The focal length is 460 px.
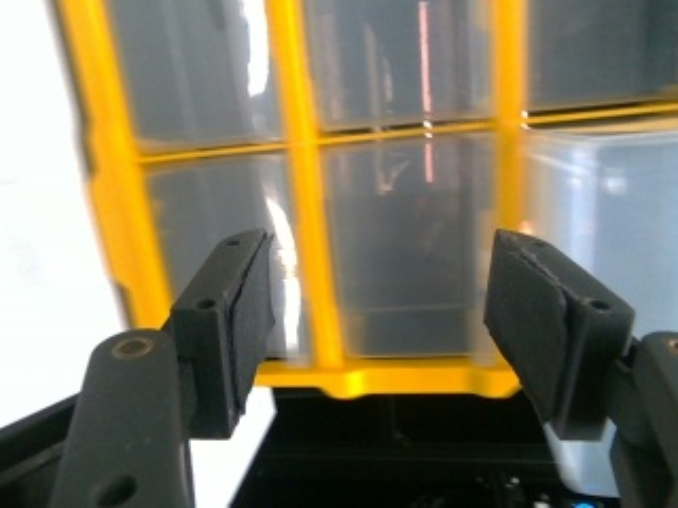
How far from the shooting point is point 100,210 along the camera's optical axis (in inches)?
9.33

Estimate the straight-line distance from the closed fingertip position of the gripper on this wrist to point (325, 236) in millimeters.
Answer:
123

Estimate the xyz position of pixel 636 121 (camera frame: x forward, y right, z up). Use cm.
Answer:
(19.5, 12.7, 5.7)

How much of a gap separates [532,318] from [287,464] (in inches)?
50.29

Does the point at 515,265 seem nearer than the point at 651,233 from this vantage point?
Yes

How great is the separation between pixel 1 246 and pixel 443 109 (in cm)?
19.8

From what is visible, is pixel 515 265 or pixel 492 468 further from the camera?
pixel 492 468

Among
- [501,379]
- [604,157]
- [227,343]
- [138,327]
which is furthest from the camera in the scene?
[138,327]

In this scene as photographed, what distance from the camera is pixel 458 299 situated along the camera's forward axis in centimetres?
23.4

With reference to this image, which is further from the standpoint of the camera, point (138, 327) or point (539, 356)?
point (138, 327)

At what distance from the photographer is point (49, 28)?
21.7 centimetres

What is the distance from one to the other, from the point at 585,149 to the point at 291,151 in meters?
0.13

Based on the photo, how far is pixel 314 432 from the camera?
124.1cm

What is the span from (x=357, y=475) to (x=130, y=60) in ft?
3.89

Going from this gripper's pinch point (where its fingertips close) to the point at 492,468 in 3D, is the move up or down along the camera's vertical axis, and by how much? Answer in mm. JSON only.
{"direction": "down", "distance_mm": 517}

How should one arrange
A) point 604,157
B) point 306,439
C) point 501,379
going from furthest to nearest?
point 306,439 → point 501,379 → point 604,157

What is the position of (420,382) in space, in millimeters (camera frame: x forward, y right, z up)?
(242, 43, -67)

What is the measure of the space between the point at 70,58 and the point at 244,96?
0.305 ft

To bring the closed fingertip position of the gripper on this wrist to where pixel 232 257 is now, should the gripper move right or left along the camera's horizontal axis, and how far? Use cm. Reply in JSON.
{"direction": "left", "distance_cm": 3.2}

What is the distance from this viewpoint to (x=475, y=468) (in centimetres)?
112.3

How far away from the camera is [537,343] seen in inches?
3.35

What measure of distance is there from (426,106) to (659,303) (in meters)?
0.13

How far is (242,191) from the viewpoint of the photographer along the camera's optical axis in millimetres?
233

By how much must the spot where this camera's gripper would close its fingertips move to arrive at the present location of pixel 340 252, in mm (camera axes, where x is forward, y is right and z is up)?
(125, -9, 7)

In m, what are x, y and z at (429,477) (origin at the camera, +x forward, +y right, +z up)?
(1.155, 0.227, -0.563)

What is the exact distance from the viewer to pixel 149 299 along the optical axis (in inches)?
9.77

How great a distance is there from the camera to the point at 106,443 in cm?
5.4
